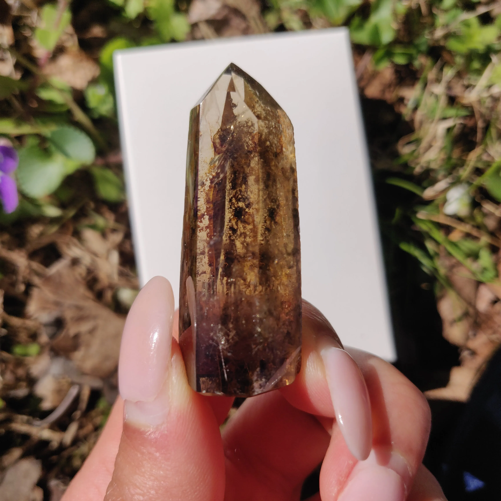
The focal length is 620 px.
Please tell me the depth of the spot at pixel (x=491, y=315) as seen from the camera. I need it in millimetres. Answer: around 216 mm
Which is nearer in depth, the white card or the spot at pixel (x=181, y=383)? Answer: the spot at pixel (x=181, y=383)
Verify: the garden quartz crystal at pixel (x=239, y=243) has smaller depth from the camera than the spot at pixel (x=418, y=54). Answer: yes
Estimate the distance that separates the spot at pixel (x=181, y=383) and the white card at pixel (x=317, y=158). I need it in millimetres. Answer: around 84 mm
How much distance separates the camera from the spot at pixel (x=211, y=365)? I need it in millimetres. Answer: around 123 mm
How far would I have to move to get from the spot at pixel (x=491, y=315) to the garden quartz crystal at pixel (x=239, y=243) in a straight line? I need it in millimetres. Answer: around 131 mm
How far do you reckon the spot at pixel (x=211, y=365) is from the spot at pixel (x=418, y=54)? I need it in millimetres. Answer: around 156 mm
